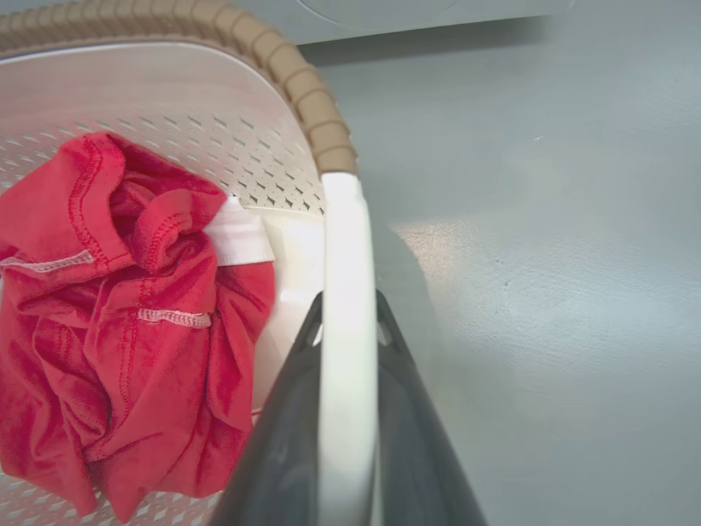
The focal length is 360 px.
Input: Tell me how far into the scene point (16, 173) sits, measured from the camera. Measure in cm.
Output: 21.0
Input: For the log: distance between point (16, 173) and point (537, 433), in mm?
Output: 334
